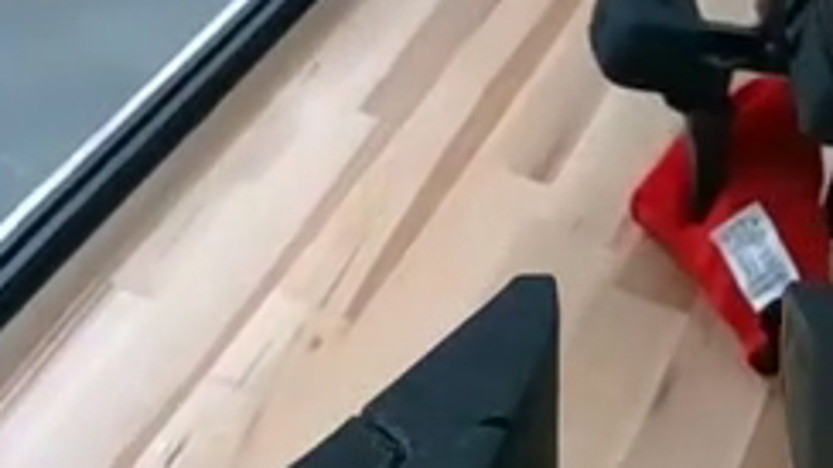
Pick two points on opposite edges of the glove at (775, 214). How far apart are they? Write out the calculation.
Actual span ≈ 7.2 cm
Edges: (695, 278), (821, 179)
Span in the image = √((821 − 695)² + (278 − 179)²) = 160 px
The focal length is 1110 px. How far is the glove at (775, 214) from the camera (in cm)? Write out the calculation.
Distance from the camera = focal length × actual span ÷ span in the image = 1110 × 7.2 ÷ 160 = 50.0 cm
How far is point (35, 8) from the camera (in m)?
1.94
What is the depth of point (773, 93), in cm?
51.1
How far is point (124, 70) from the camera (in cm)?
182.5
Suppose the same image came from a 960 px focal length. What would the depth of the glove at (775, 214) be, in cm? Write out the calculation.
Distance from the camera = focal length × actual span ÷ span in the image = 960 × 7.2 ÷ 160 = 43.2 cm
